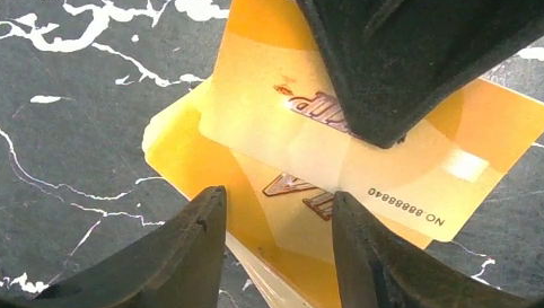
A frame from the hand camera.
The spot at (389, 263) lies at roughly 0.088 m from the camera.
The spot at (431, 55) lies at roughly 0.104 m from the camera.
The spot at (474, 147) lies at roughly 0.145 m from the camera.
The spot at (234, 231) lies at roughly 0.156 m from the camera.
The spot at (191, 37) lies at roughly 0.159 m from the camera.
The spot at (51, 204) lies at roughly 0.172 m from the camera.
